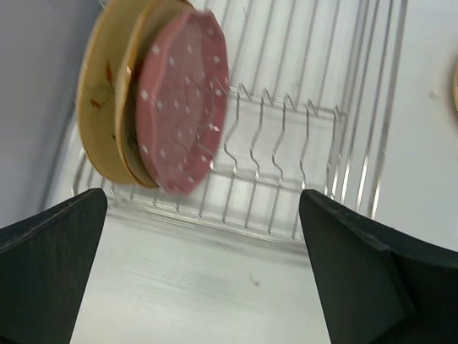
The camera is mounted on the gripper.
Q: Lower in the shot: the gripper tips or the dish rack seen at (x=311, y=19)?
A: In the shot, the gripper tips appear lower than the dish rack seen at (x=311, y=19).
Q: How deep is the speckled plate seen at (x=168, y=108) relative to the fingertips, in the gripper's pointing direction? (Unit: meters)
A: 0.135 meters forward.
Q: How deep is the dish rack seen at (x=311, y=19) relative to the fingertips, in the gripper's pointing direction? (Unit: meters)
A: 0.374 meters forward.
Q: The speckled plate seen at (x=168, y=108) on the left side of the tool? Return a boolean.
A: True
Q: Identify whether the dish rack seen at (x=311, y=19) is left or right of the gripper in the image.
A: It's right for the dish rack seen at (x=311, y=19).
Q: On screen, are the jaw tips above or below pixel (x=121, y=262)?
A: In the picture, the jaw tips are above pixel (x=121, y=262).
